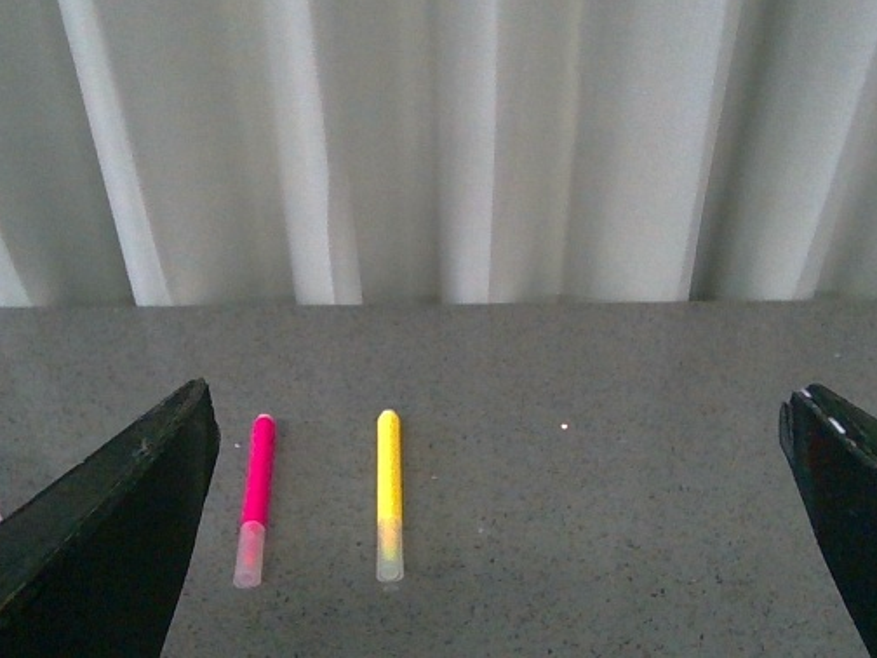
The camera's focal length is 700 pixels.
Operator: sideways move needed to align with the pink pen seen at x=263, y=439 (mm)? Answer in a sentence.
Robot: Compared with the fingertips, the pink pen sits off to the side by 126 millimeters left.
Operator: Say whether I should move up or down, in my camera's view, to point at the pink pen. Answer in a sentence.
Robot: In this camera frame, the fingers aim at the pink pen once they move down.
